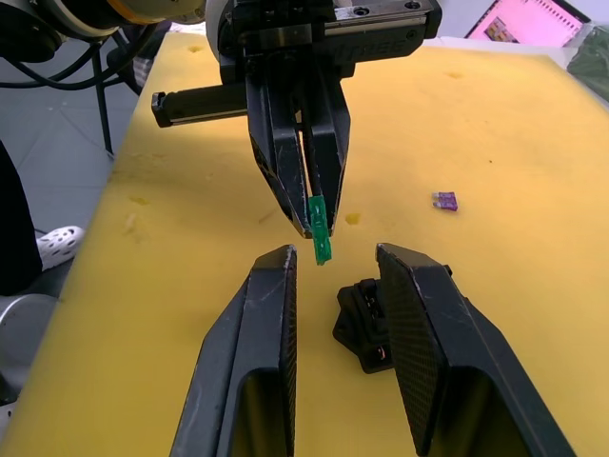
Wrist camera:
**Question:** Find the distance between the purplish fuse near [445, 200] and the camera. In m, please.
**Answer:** 0.287

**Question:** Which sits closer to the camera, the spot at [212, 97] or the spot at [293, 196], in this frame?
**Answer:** spot at [293, 196]

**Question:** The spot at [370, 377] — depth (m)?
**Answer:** 0.195

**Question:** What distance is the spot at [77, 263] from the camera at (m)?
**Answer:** 0.222

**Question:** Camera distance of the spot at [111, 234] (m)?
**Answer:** 0.237

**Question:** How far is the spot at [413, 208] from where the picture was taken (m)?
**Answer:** 0.279

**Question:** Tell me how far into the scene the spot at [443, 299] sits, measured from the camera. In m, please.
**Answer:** 0.070

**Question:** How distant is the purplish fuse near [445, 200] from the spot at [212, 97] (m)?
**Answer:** 0.199

